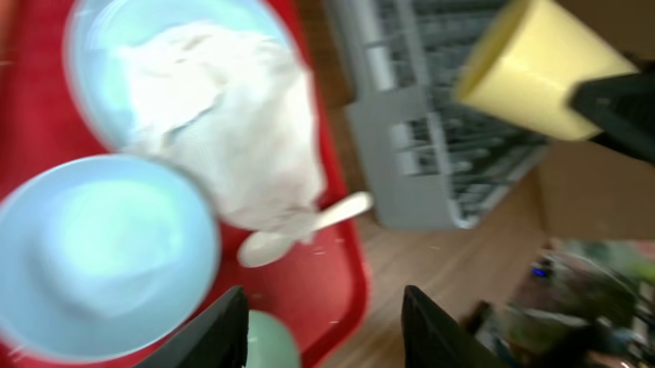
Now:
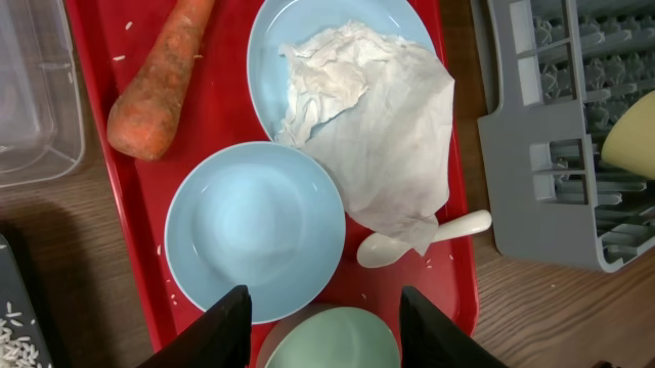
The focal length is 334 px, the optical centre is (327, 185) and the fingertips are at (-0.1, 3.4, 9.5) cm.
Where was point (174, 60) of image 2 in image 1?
out of view
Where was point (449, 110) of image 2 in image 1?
[307, 103]
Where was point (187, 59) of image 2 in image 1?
out of view
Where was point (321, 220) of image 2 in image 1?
[187, 231]
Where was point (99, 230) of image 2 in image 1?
out of view
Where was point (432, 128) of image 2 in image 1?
[293, 121]
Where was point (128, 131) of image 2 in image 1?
out of view
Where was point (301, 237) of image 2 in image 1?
[171, 251]
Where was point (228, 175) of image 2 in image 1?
[65, 199]
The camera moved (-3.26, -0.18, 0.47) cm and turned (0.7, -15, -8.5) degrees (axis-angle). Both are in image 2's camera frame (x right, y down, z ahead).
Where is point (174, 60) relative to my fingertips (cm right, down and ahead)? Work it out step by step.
Same point in image 1: out of view, so can't triangulate
Depth ~ 21.0 cm
Right of the camera ~ -9.8 cm
Down from the camera ~ -8.0 cm
From the fingertips = (right, down, depth) - fingertips = (-9.8, -8.0, 21.0) - (-0.1, 3.4, 9.5) = (-9.7, -11.4, 11.5) cm
Between the fingers? no
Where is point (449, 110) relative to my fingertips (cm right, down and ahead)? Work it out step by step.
Same point in image 1: (307, 103)
Lens distortion: small
With the camera's turn undone = (307, 103) rotated by (-0.7, 15, 8.5) degrees = (407, 110)
Parallax in x = 407 - 449 = -42 px
Pixels from centre = 407 - 327 = 80 px
Depth = (focal length * move right - pixels from centre * move ahead) / parallax = (334 * (-3.26) - 80 * 0.47) / (-42) = (-1088.84 - 37.6) / (-42) = -1126.44 / (-42) = 26.8 cm
Right of the camera = (x - centre x) * depth / focal length = (449 - 327) * 26.8 / 334 = 9.8 cm
Down from the camera = (y - centre y) * depth / focal length = (110 - 185) * 26.8 / 334 = -6.0 cm
From the fingertips = (right, down, depth) - fingertips = (9.8, -6.0, 26.8) - (-0.1, 3.4, 9.5) = (9.9, -9.4, 17.3) cm
Between the fingers? no
